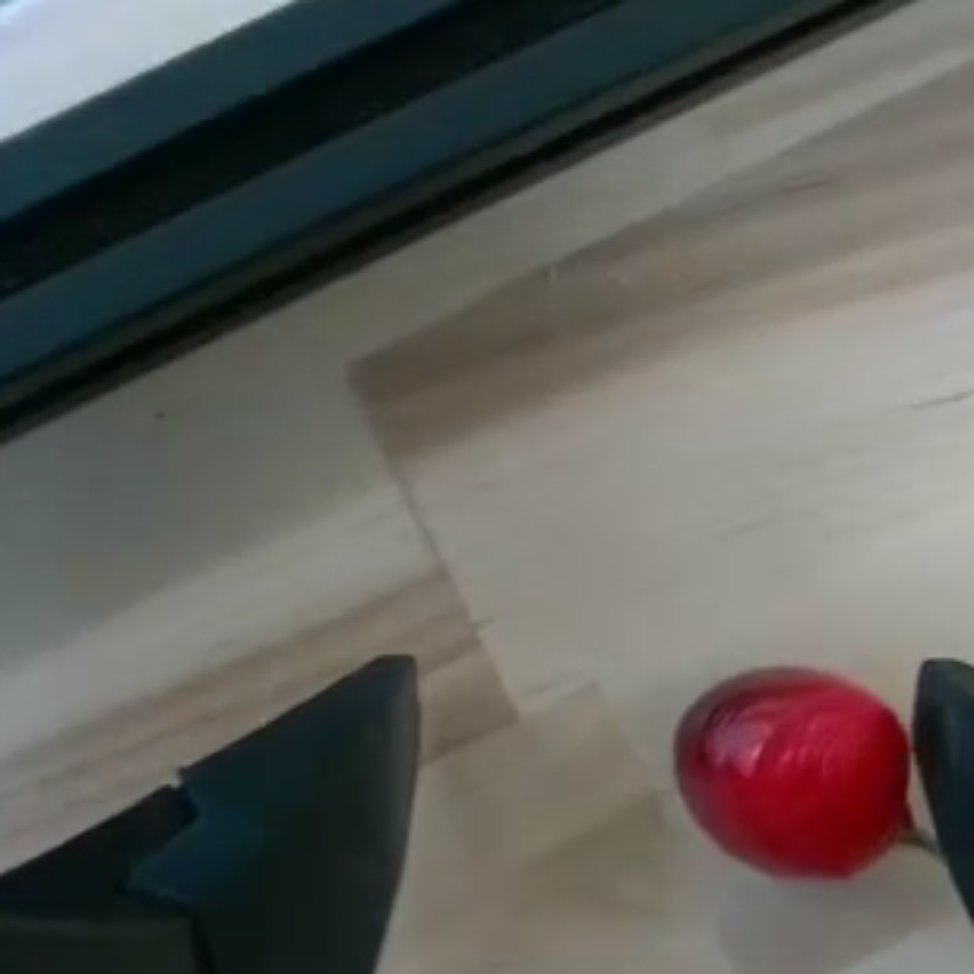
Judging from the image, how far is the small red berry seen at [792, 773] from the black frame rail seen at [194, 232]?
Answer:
7.7 centimeters
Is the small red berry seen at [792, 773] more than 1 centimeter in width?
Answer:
yes
